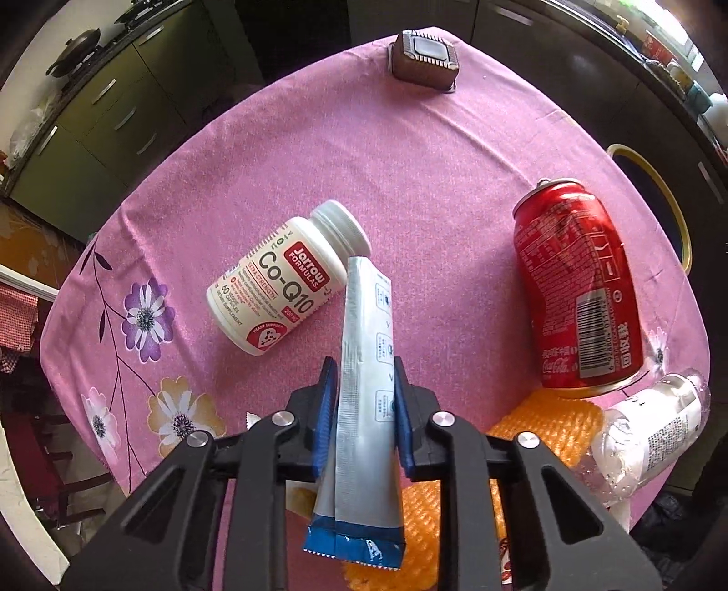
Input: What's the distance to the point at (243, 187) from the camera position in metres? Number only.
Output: 0.185
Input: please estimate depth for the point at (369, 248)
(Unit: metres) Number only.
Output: 0.139
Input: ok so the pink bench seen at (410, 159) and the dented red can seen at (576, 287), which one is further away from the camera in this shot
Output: pink bench
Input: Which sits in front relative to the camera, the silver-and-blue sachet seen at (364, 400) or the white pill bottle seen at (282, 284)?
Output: silver-and-blue sachet
